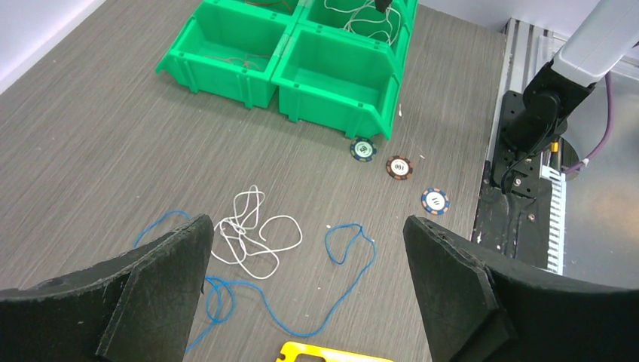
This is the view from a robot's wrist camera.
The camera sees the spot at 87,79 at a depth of 50 cm.
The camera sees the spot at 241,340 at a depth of 37 cm.
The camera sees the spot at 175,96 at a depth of 50 cm.
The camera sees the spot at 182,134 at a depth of 47 cm.
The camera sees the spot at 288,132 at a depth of 49 cm.
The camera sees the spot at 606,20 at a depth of 34 cm.
